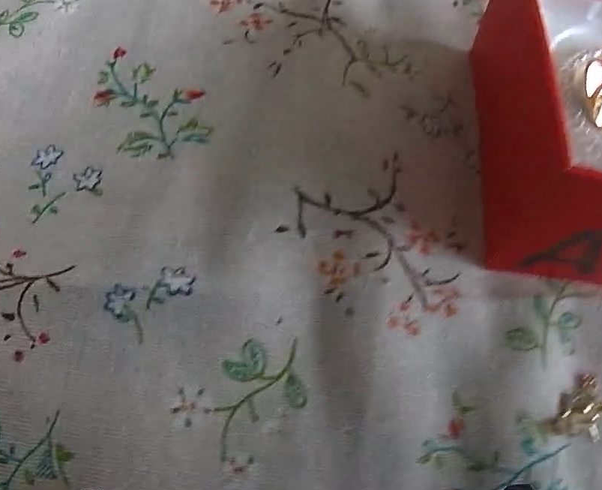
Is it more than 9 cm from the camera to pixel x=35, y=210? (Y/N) Y
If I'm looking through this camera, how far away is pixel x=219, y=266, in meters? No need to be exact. 0.15 m
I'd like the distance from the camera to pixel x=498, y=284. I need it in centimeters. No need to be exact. 15 cm
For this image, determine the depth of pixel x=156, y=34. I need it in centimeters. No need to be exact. 18 cm
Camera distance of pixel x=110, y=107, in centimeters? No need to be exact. 17 cm
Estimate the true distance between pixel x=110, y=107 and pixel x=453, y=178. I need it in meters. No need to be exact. 0.11 m
